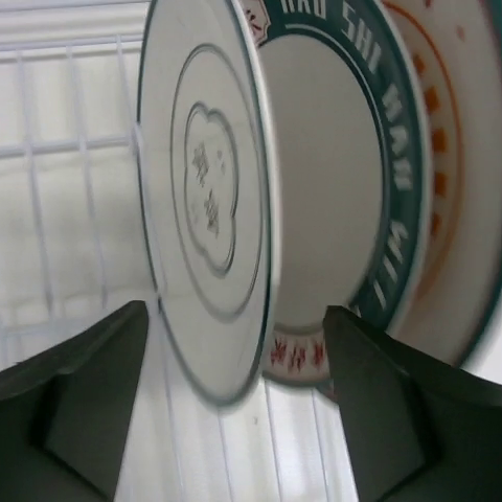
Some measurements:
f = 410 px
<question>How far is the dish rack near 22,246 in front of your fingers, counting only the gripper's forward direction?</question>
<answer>Approximately 9.5 centimeters.</answer>
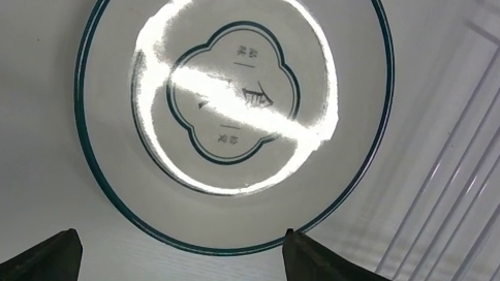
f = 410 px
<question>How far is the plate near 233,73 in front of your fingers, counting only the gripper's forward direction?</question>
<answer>Approximately 10.9 centimeters.</answer>
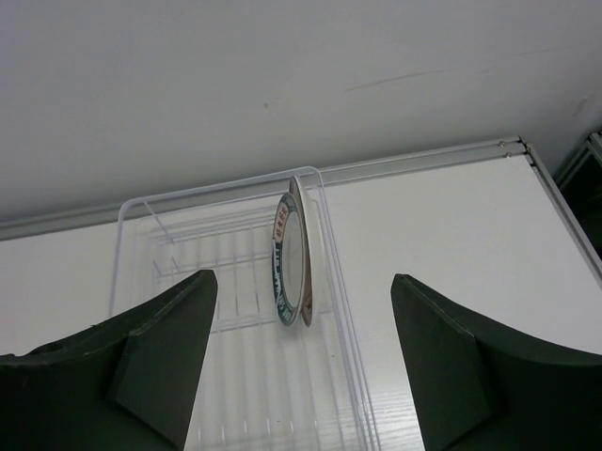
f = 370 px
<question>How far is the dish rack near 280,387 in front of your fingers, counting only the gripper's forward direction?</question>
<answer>Approximately 8.8 centimeters.</answer>
